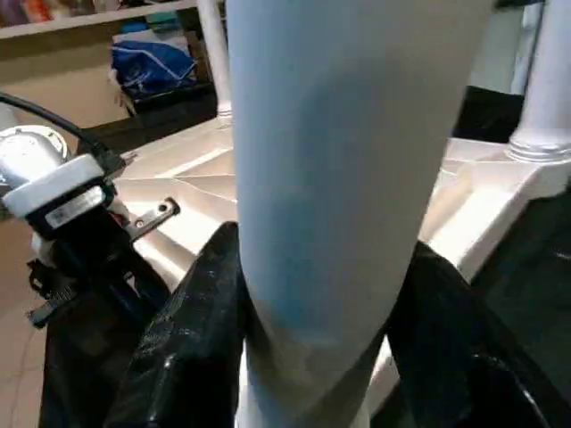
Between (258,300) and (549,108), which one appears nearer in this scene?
(258,300)

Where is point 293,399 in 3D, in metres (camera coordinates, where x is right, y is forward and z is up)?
(0.002, 0.080, -0.042)

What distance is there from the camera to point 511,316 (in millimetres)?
240

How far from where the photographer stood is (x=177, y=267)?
354mm

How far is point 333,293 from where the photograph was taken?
0.06 meters

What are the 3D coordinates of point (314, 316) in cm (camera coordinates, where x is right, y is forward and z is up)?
(0.6, 6.6, -1.9)

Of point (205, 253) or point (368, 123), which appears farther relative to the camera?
point (205, 253)

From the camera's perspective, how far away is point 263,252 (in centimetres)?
6.2

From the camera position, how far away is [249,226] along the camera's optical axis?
0.06m

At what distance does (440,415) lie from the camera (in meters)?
0.06

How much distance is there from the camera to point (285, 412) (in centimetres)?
8.4

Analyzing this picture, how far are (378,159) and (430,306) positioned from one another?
3.4 centimetres

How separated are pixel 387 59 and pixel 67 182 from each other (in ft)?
0.74

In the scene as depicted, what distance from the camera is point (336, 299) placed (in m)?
0.06

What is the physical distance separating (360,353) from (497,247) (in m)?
0.28

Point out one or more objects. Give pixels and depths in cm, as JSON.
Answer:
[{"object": "leg", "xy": [339, 151], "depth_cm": 4.7}]
